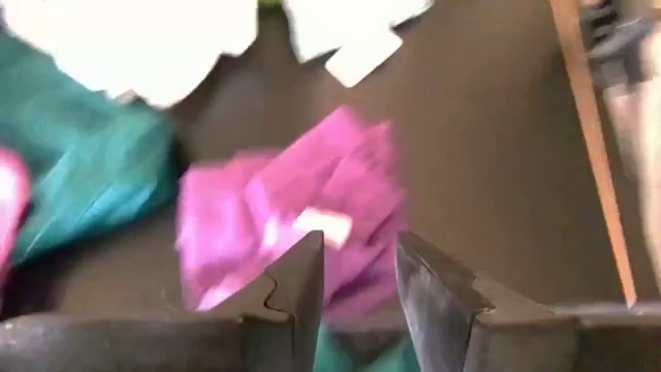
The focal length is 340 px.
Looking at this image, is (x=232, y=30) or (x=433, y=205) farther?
(x=232, y=30)

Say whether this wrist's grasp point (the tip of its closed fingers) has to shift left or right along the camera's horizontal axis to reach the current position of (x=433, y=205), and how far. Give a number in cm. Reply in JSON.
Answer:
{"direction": "right", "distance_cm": 6.9}

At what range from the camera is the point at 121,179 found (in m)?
0.23

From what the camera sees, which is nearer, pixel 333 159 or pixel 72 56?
pixel 333 159

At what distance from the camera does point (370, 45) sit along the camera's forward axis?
311 millimetres

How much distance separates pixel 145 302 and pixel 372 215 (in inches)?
6.94

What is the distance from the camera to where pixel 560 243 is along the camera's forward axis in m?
0.26

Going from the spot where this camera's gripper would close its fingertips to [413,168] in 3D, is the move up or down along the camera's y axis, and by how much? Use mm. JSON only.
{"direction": "up", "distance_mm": 35}

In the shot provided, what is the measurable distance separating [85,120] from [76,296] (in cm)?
13.0

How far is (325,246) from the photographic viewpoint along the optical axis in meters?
0.21

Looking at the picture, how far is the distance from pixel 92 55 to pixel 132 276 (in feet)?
0.66

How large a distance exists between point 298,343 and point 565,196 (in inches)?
11.26

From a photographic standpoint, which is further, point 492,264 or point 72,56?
point 72,56

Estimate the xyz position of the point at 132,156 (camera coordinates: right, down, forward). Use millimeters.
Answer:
(-143, -23, 238)

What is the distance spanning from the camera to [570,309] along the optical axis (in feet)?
0.80

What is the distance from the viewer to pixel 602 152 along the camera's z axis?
11.11 inches

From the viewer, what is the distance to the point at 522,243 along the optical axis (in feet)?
0.84

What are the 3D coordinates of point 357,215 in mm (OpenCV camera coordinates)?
(17, 18, 232)

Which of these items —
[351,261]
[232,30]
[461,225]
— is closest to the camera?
[351,261]

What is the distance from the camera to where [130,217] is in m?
0.25

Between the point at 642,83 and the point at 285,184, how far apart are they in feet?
1.00

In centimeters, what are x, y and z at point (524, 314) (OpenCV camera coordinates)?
(3.3, 2.1, 5.6)

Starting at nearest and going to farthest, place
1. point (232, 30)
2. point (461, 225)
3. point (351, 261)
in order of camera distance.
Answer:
1. point (351, 261)
2. point (461, 225)
3. point (232, 30)

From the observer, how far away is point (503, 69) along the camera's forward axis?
0.31 meters

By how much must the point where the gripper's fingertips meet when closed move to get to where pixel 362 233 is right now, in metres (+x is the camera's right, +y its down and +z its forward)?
(0.010, 0.011, 0.119)

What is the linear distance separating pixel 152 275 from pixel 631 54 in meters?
0.42

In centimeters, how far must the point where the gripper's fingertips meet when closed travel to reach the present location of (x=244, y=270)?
12.0
